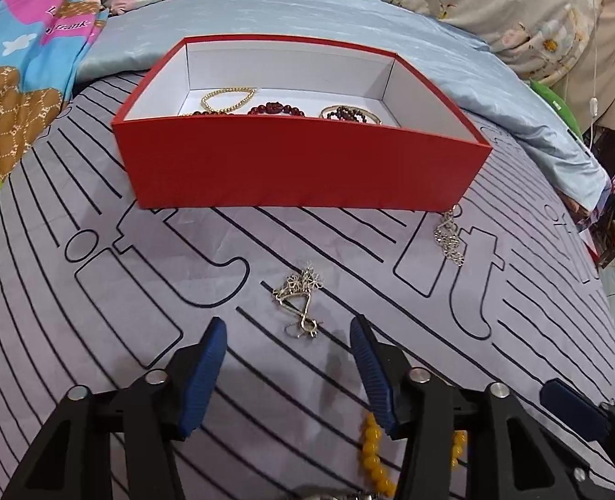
Question: distance camera the spot at x=244, y=322
Round it. Answer in a sentence.
Answer: In camera coordinates, the spot at x=244, y=322 has a depth of 13 cm.

Question: Determine whether the red box at x=301, y=168 is positioned at a distance of less than 7 cm from the camera.
Answer: no

Question: Work out how far the pale blue pillow at x=333, y=20 is from the camera's viewpoint. Round it. Answer in a sentence.
Answer: Measured from the camera, the pale blue pillow at x=333, y=20 is 44 cm away.

Question: How far does the spot at x=62, y=241 lie from the point of view of this shot? Round it. Answer in a sentence.
Answer: The distance between the lens and the spot at x=62, y=241 is 13 cm.

